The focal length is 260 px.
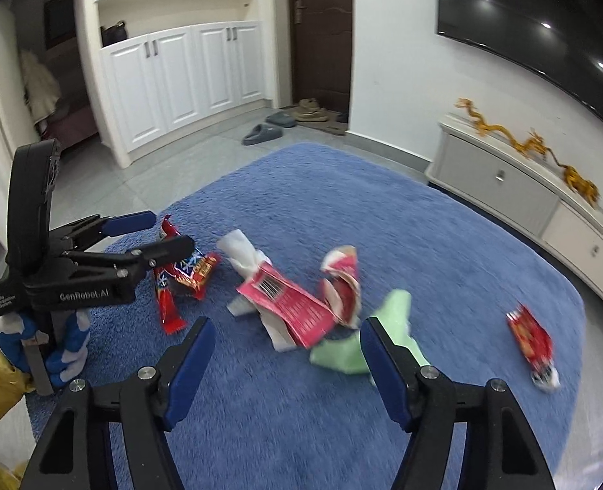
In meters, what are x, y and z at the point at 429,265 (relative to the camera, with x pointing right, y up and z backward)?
(0.138, -0.021, -0.252)

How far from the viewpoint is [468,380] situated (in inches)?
6.36

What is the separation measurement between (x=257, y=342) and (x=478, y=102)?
1383 millimetres

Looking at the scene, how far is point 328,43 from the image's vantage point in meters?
1.695

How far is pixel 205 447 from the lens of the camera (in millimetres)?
132

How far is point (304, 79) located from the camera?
2087 millimetres

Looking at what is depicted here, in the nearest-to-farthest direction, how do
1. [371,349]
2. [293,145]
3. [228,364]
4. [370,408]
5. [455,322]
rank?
[371,349] < [370,408] < [228,364] < [455,322] < [293,145]

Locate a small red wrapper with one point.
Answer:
(531, 336)

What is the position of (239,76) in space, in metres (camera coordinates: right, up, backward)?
(-0.525, 1.496, -1.879)

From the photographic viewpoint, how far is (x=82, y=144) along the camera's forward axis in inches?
88.76

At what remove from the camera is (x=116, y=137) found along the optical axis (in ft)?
4.379

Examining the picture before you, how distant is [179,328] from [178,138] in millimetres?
2020

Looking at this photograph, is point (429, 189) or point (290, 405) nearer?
point (290, 405)

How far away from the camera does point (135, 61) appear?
1.123 meters

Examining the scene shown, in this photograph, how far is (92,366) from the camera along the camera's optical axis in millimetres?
163

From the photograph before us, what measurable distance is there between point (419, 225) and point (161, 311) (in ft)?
0.979

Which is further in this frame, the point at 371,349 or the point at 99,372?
the point at 99,372

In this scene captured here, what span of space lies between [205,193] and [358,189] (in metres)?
0.221

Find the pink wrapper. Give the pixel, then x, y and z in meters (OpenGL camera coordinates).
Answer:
(288,303), at (-0.010, -0.043, -0.187)
